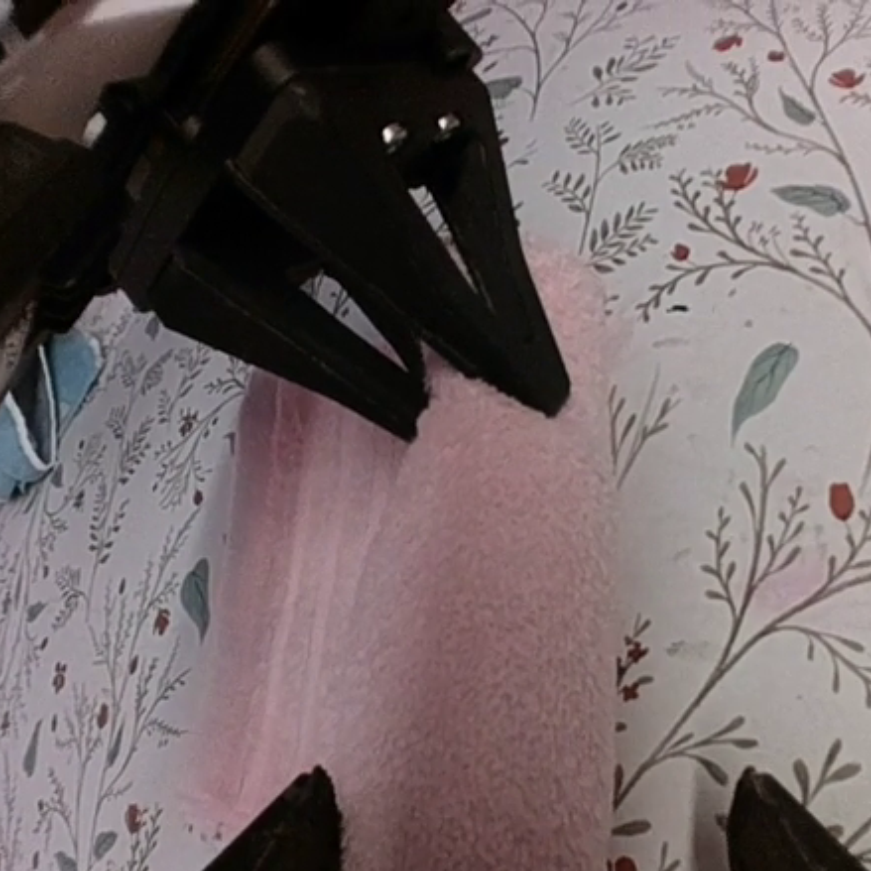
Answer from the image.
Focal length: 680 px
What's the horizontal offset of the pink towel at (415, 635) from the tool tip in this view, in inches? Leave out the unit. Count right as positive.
-0.8

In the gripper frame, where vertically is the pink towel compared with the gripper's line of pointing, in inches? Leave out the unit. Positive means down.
-0.5

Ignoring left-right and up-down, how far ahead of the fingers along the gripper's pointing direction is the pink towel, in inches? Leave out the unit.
1.0

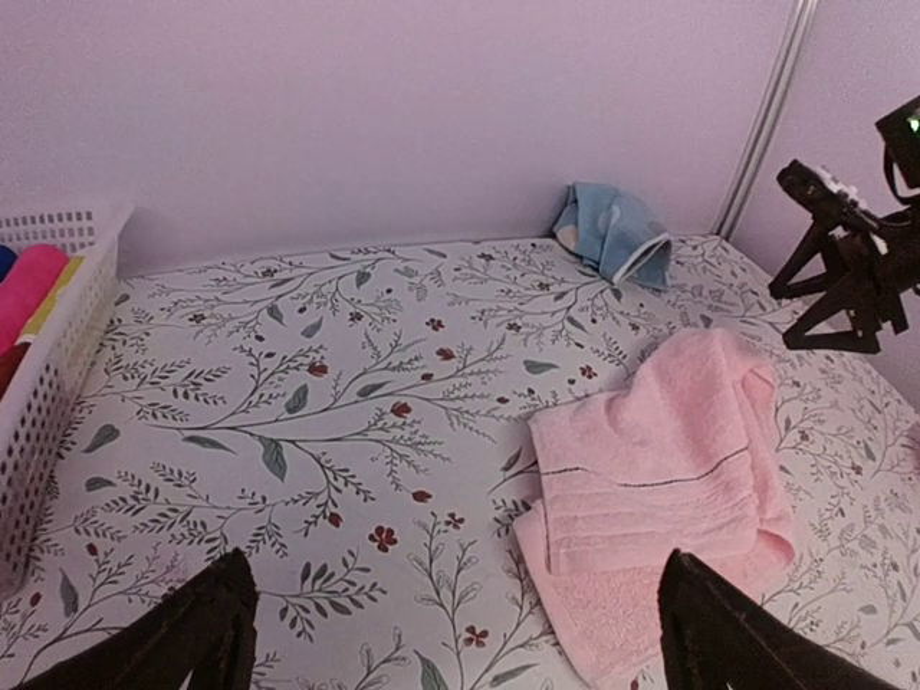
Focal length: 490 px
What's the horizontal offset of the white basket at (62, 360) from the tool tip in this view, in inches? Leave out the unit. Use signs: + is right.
-10.0

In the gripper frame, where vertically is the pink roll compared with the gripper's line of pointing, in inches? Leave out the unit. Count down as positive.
-0.2

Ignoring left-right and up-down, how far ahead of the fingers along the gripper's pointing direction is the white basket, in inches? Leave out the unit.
6.0

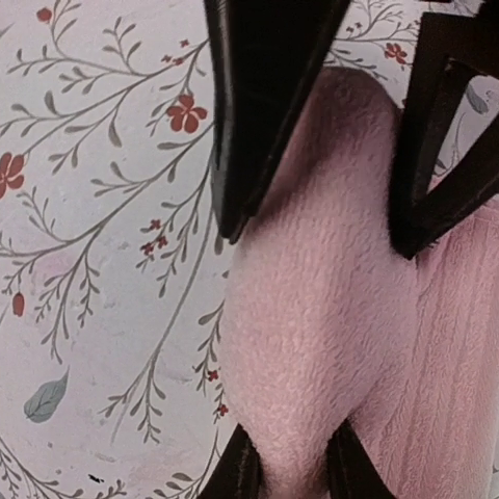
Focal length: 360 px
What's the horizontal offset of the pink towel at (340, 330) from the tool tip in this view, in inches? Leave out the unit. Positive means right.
+0.4

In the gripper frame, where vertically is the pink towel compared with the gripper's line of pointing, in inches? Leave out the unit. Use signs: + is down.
-1.5

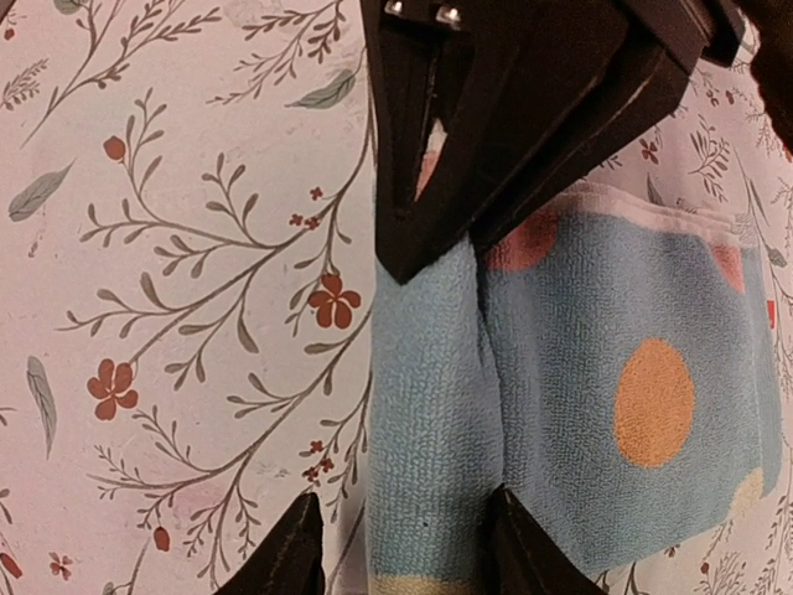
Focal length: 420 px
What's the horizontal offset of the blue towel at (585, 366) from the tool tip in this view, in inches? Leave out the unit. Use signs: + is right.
+2.2

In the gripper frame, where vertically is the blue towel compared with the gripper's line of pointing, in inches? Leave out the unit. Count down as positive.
-0.6

